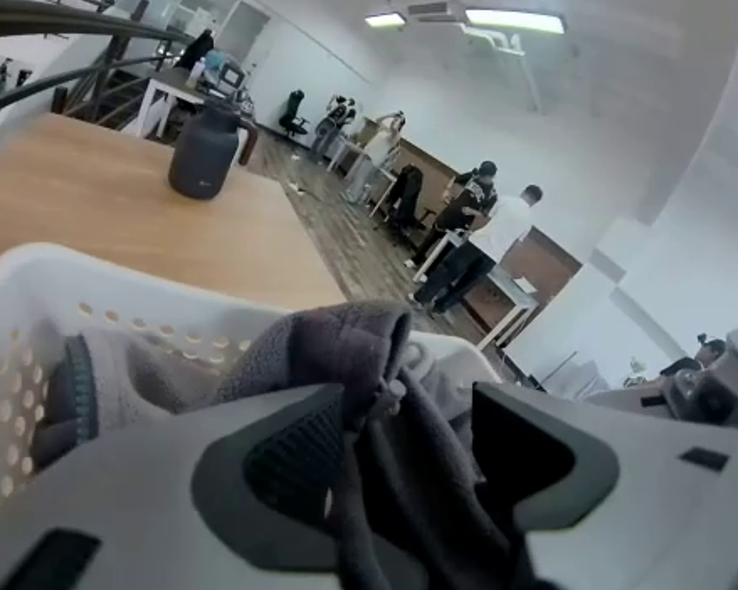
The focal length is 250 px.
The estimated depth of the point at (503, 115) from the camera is 2.750 meters.
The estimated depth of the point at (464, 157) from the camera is 3.179 meters.
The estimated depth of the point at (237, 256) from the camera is 0.487 meters.
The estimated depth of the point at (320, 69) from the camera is 3.938 meters.
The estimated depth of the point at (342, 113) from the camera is 4.367 meters.
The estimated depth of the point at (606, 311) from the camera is 1.869 meters.
